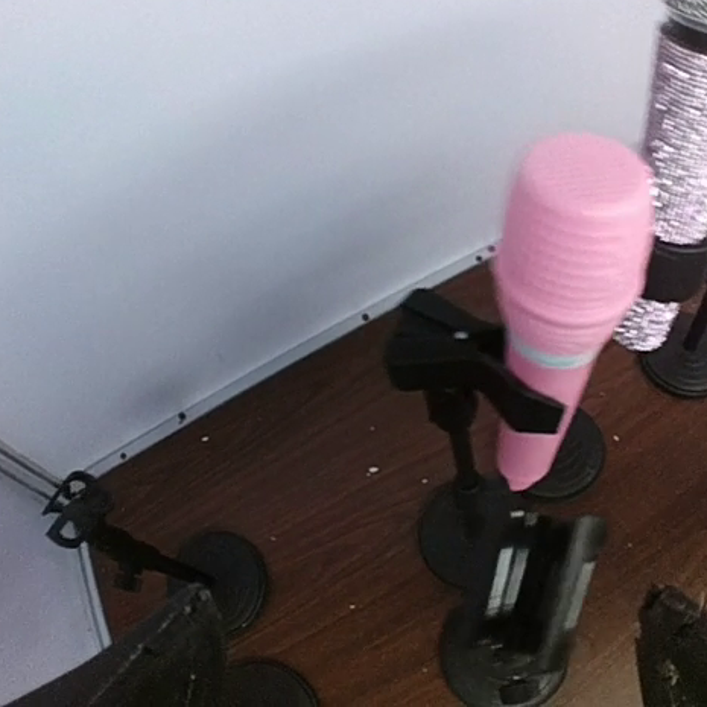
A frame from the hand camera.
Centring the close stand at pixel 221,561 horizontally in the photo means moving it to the right.
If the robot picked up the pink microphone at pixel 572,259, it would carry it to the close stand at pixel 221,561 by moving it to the left in the frame.
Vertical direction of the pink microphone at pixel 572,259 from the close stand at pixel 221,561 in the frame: up
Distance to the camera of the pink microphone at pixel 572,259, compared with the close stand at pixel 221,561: closer.
